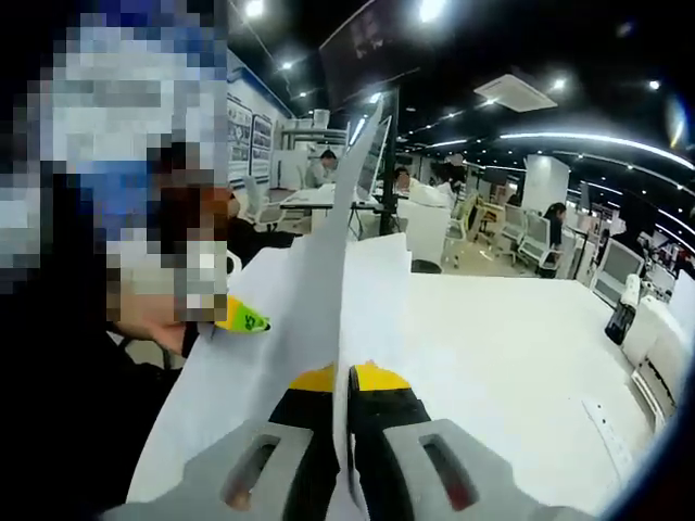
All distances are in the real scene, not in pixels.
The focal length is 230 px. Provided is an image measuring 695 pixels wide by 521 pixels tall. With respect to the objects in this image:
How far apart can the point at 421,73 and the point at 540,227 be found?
2581 mm

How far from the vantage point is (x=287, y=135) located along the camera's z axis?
418.8 cm

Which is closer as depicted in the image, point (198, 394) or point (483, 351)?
point (198, 394)

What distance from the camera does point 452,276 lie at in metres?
0.54

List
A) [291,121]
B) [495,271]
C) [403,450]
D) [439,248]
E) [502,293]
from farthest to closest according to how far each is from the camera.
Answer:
[291,121] → [495,271] → [439,248] → [502,293] → [403,450]

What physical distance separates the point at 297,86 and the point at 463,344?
15.097ft

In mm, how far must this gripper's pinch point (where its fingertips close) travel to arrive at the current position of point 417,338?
228

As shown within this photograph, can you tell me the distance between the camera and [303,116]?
4.38 m

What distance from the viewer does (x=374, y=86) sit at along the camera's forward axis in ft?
1.80

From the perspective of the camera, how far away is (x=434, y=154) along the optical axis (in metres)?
4.45

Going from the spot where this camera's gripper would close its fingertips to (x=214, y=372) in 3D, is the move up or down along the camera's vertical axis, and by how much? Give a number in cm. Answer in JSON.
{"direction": "down", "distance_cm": 7.5}

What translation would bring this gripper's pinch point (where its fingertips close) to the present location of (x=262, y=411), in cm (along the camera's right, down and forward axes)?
(-10.1, 9.8, 6.0)

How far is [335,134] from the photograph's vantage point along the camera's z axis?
13.647 ft

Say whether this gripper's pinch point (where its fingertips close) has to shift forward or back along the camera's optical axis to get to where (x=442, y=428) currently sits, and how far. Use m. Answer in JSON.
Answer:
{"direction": "back", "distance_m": 0.076}

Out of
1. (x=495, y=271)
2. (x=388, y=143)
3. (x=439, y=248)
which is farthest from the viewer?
(x=495, y=271)

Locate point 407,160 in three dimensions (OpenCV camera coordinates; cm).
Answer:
(130.2, -228.5, 457.9)

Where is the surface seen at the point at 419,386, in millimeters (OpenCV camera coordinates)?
(86, 150, 240)

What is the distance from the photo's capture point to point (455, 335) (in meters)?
0.33

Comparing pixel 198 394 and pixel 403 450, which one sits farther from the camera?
pixel 198 394

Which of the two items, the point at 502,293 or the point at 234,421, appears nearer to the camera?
the point at 234,421

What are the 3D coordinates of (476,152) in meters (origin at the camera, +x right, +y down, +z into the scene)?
(2.894, -2.523, 4.170)

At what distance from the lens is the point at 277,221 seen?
2637 mm

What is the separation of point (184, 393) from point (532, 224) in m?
3.16

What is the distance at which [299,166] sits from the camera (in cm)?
386.3

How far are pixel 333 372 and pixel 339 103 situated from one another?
930 mm

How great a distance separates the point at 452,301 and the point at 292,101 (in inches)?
196.85

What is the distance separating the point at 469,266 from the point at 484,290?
2.60m
